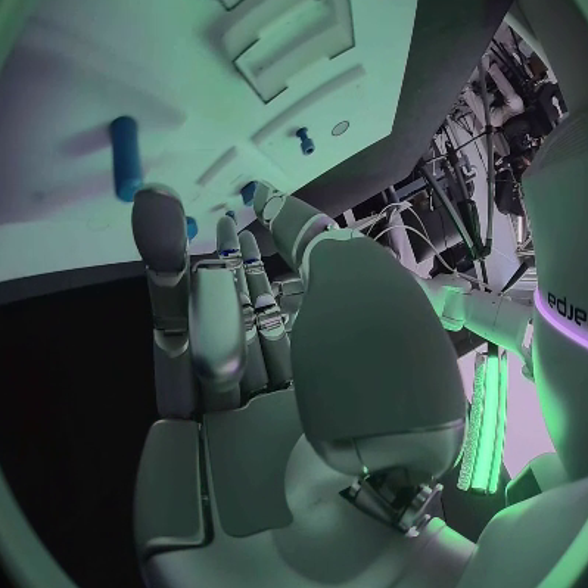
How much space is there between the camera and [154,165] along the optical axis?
120 mm

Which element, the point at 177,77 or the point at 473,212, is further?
the point at 473,212

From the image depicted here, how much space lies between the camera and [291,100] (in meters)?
0.130

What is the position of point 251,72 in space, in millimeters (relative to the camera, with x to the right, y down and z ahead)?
(-25, -94, 78)

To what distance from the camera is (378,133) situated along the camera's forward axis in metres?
0.231

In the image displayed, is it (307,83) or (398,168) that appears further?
(398,168)

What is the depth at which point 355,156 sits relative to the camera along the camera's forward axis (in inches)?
11.08

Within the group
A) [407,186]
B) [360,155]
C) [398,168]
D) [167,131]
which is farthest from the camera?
[407,186]

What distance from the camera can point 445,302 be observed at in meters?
0.423

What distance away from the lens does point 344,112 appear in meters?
0.160

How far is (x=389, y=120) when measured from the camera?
0.676 feet

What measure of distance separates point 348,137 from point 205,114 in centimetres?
17.9

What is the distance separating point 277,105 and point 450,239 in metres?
1.505

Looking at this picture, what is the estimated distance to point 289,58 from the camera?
0.258ft

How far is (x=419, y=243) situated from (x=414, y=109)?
1.293 meters

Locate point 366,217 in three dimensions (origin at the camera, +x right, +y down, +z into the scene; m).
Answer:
(0.607, -0.512, 1.535)

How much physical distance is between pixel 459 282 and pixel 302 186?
0.445 m

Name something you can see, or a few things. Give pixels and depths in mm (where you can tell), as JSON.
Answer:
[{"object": "blue cylinder", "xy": [126, 156]}, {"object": "task board", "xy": [44, 96]}, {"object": "small blue peg", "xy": [304, 140], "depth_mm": 160}]
